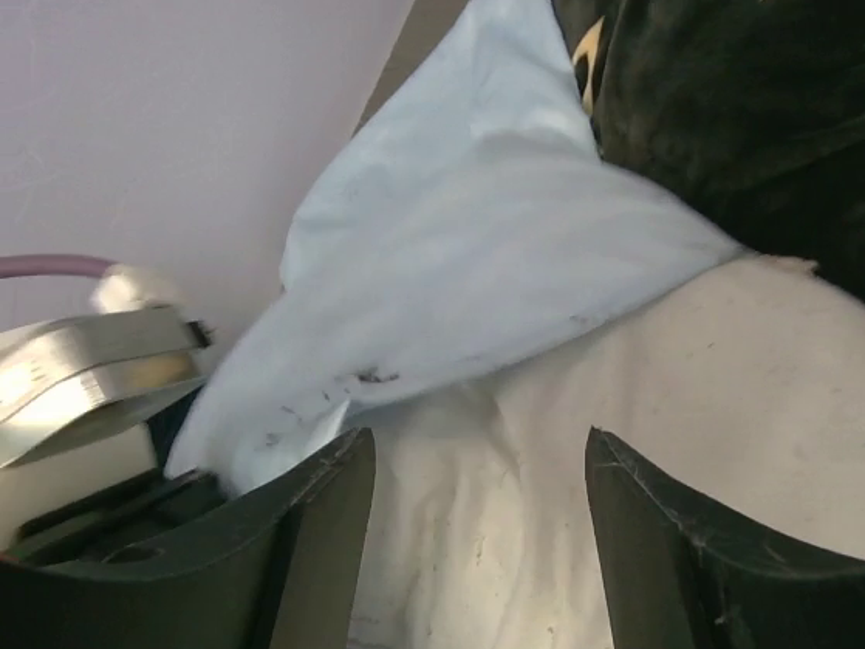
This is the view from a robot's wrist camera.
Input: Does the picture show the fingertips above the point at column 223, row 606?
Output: Yes.
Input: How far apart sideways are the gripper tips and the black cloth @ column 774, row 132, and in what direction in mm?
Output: The left/right gap between the gripper fingers and the black cloth @ column 774, row 132 measures 166 millimeters right.
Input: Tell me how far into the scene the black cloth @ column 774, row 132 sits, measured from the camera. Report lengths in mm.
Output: The depth of the black cloth @ column 774, row 132 is 344 millimeters.
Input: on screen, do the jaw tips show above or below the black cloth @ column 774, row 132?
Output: The jaw tips appear below the black cloth @ column 774, row 132 in the image.
